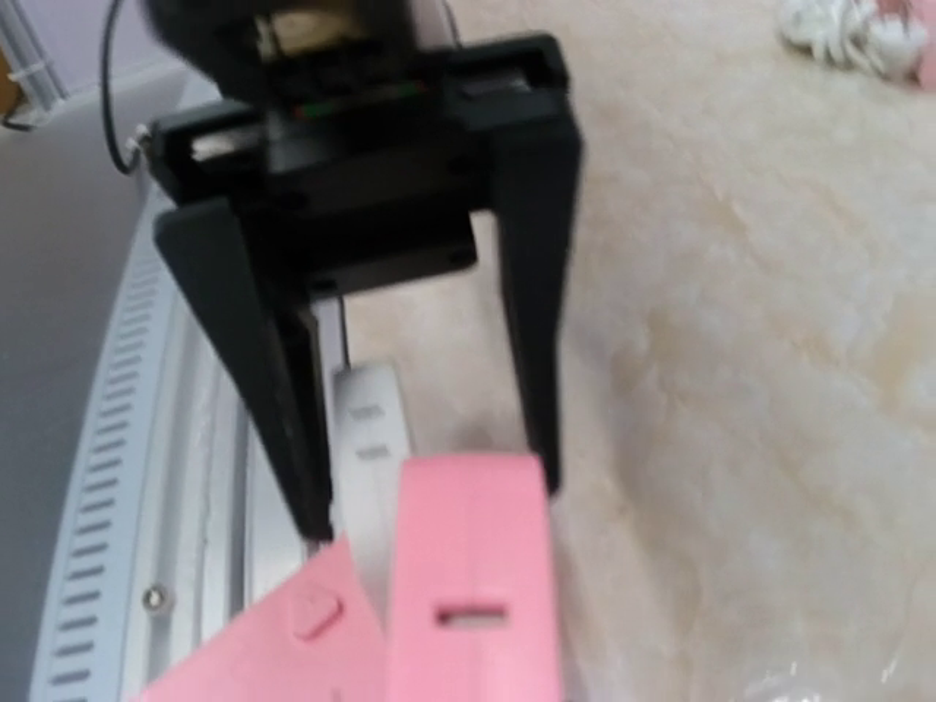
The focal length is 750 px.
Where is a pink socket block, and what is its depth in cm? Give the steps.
Position in the image: (473, 607)
Edge pixels: (394, 578), (552, 578)
Apparent size = 552 − 394 = 158 px
Physical size ≈ 1.6 cm
Distance from the camera = focal length × physical size ÷ apparent size = 750 × 1.6 ÷ 158 = 7.6 cm
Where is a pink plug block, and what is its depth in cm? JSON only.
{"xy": [307, 644], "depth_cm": 18.0}
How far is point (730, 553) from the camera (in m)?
0.221
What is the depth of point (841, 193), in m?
0.331
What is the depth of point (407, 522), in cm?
7.8
